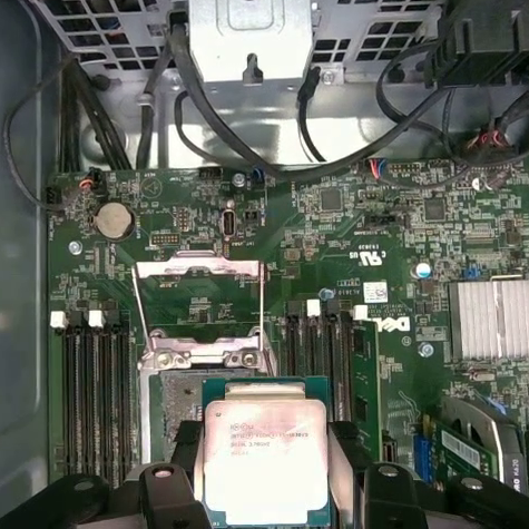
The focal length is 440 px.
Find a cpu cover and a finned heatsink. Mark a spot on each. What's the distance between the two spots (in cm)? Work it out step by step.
Cpu cover: at (196, 267), depth ≈ 24.8 cm
Finned heatsink: at (498, 317), depth ≈ 23.2 cm
Difference in the image plane ≈ 16.3 cm
Depth difference = 24.8 - 23.2 = 1.6 cm
Straight-line distance = sqrt(difference in the image plane^2 + depth difference^2) = sqrt(16.3^2 + 1.6^2) = 16.4 cm
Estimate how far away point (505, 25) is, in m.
0.178
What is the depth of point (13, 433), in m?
0.214
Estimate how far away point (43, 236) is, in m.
0.251
